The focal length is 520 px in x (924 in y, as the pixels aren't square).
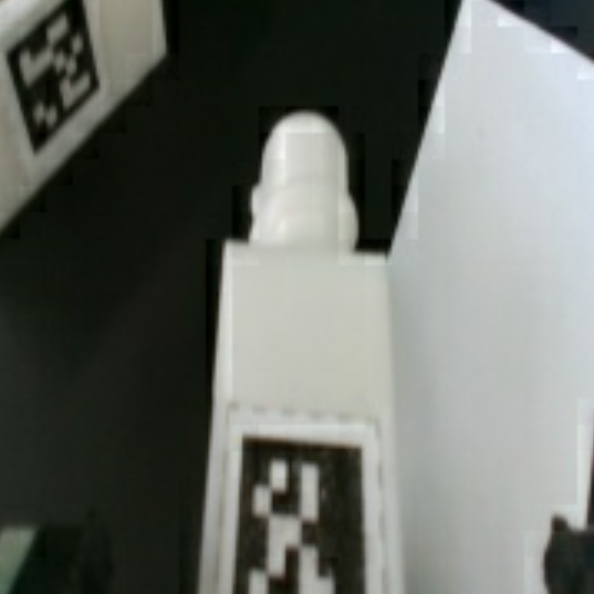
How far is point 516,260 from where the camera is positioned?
138mm

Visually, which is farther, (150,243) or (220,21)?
(220,21)

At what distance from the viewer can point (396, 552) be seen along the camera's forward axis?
81 mm

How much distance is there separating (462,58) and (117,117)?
104mm

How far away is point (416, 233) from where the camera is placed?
0.456ft

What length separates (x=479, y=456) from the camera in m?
0.119

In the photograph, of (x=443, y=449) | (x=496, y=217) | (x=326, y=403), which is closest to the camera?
(x=326, y=403)

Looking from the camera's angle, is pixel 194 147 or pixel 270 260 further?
pixel 194 147

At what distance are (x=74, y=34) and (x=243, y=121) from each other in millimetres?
45

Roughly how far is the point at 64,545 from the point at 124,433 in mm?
41

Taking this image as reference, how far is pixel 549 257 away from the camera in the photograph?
13.9cm

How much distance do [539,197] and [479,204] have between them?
0.056 ft

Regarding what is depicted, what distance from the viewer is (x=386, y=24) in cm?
16.6

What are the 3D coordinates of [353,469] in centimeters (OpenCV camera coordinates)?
(0.9, 1.6, 8.4)

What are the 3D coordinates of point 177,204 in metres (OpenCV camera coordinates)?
(-0.032, -0.014, 0.138)

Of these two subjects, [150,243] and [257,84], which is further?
[257,84]

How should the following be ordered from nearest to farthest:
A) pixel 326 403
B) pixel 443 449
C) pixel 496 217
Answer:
pixel 326 403 → pixel 443 449 → pixel 496 217

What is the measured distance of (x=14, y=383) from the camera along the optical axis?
0.118 meters

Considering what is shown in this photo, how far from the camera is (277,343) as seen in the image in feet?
0.300

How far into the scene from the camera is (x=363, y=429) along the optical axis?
0.087 m

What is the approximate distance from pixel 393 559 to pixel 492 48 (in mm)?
117

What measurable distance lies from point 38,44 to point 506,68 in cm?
13.1

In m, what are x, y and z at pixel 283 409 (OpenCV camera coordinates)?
(-0.002, 0.011, 0.087)
